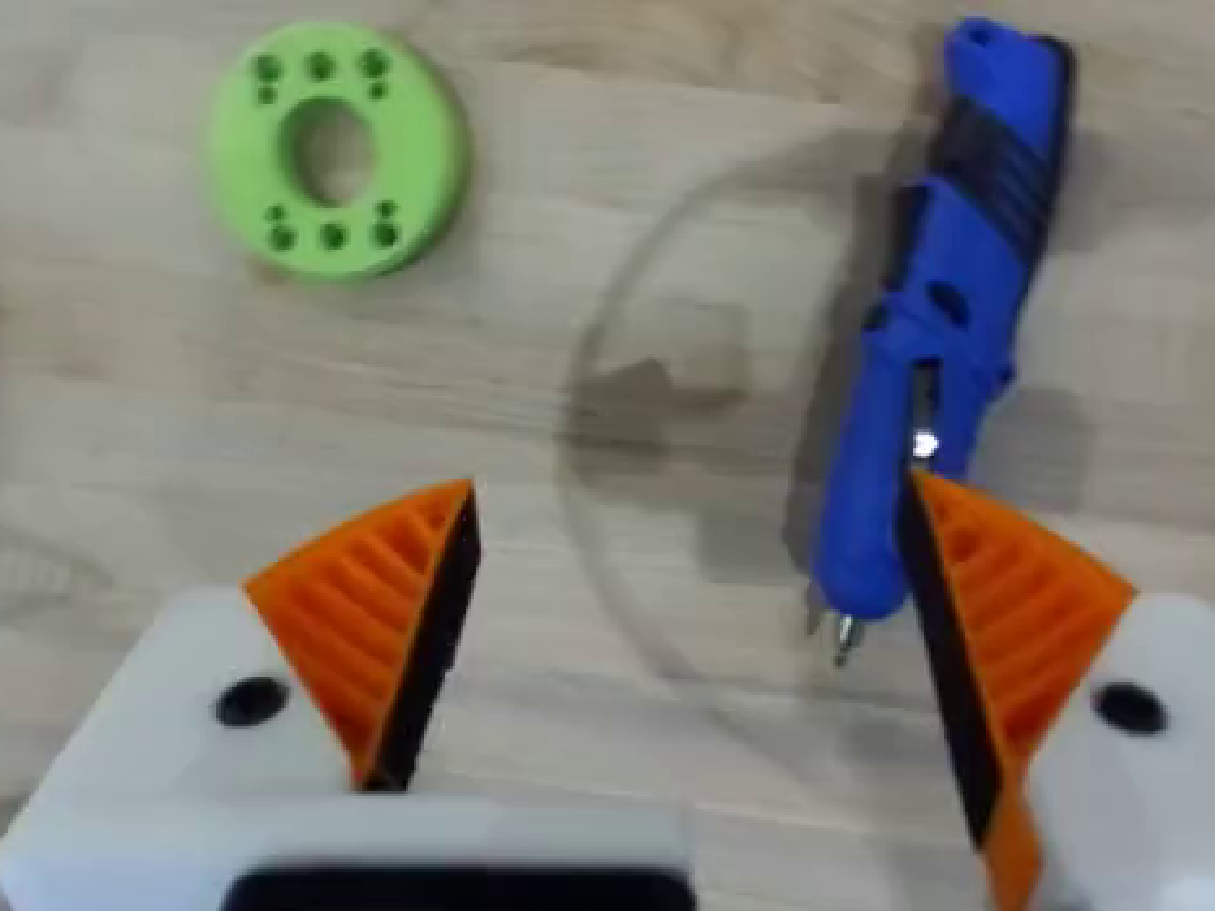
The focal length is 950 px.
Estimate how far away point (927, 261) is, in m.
0.312
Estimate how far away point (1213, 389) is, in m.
0.348
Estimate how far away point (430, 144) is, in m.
0.334
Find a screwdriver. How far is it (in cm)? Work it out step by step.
Location: (961, 261)
Opposite edges: (874, 307), (1012, 343)
Span in pixels = √((1012 - 874)² + (343 - 307)²) = 143 px
Real span ≈ 4.7 cm
Depth = focal length · real span / span in pixels = 950 · 4.7 / 143 = 31.2 cm
